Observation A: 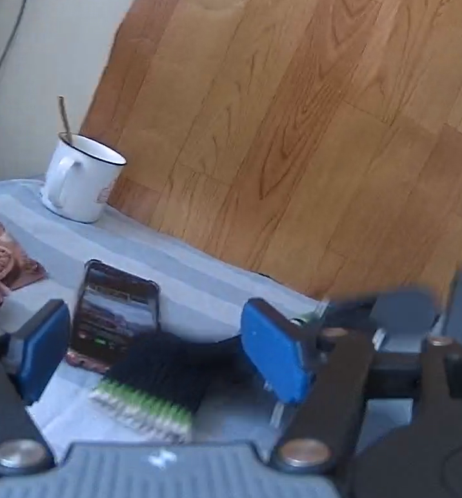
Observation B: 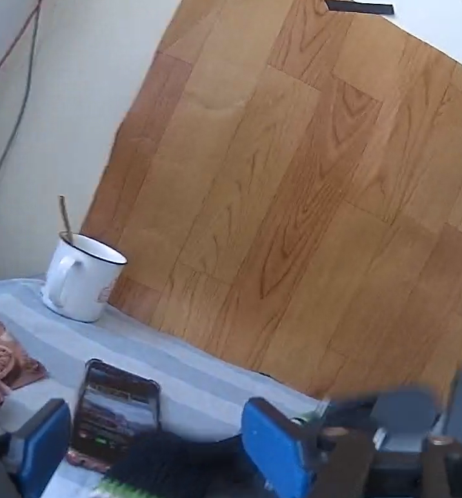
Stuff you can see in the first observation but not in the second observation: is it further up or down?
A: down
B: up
A: down
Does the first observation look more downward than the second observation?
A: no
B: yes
B: yes
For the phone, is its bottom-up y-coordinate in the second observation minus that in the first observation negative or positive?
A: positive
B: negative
B: negative
